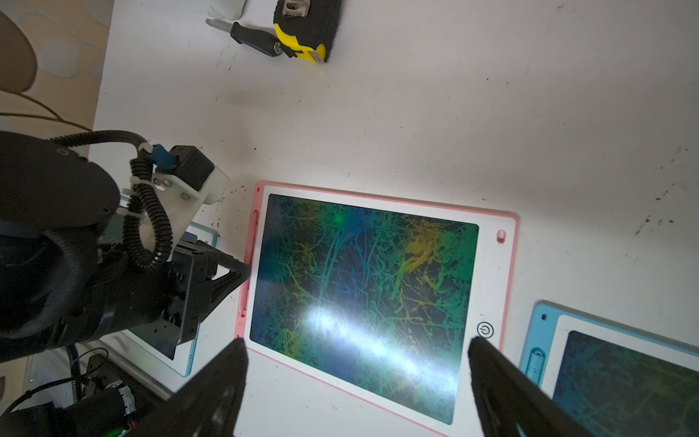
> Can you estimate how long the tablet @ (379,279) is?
280 millimeters
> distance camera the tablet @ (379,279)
244 millimeters
